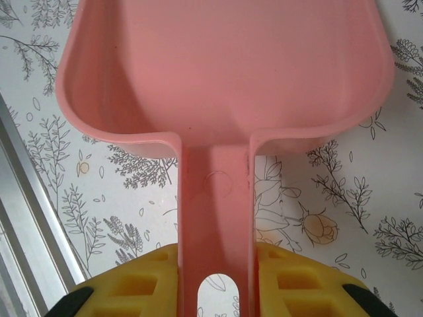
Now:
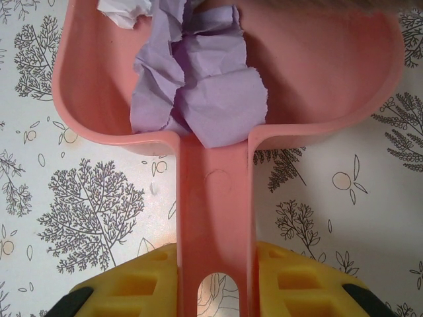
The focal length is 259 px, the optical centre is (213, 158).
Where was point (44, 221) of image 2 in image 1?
[113, 148]
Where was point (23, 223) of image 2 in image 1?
[96, 149]
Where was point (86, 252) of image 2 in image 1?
[147, 173]
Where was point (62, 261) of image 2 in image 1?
[127, 179]
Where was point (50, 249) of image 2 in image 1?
[118, 169]
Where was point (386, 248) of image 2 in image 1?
[397, 175]
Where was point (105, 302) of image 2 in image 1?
on the gripper
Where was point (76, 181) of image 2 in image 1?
hidden
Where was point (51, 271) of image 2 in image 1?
[118, 187]
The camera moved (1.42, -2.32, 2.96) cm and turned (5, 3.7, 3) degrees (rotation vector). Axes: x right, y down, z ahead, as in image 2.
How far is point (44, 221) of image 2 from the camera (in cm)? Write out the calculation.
Same point in image 1: (113, 148)
Lens distortion: small
With the camera's turn undone = (113, 148) rotated by (-5, -3.7, -3) degrees = (93, 177)
Shift in x = 93 - 44 = 49 px
Pixels from centre = 93 - 213 = -120 px
Depth = (focal length · move right - pixels from centre · move ahead) / shift = (259 · 1.42 - (-120) · 2.96) / 49 = (367.78 - (-355.2)) / 49 = 722.98 / 49 = 14.8 cm
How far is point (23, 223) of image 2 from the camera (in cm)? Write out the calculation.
Same point in image 1: (96, 149)
Lens distortion: small
With the camera's turn undone = (96, 149) rotated by (-5, -3.7, -3) degrees = (75, 178)
Shift in x = 75 - 23 = 52 px
Pixels from centre = 75 - 213 = -138 px
Depth = (focal length · move right - pixels from centre · move ahead) / shift = (259 · 1.42 - (-138) · 2.96) / 52 = (367.78 - (-408.48)) / 52 = 776.26 / 52 = 14.9 cm
